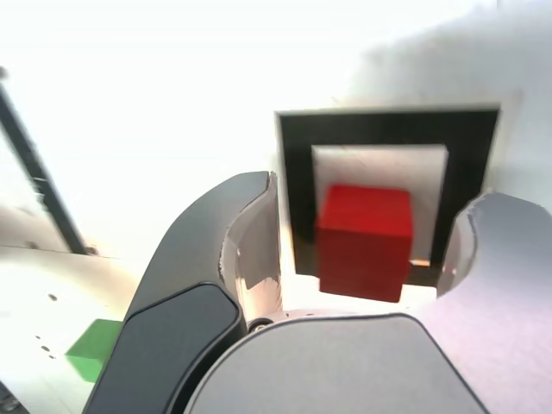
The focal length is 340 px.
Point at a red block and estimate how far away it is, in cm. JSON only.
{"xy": [365, 223], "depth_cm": 15.0}
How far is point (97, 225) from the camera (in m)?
0.247
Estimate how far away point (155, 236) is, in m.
0.237
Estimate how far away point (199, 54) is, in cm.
16.0
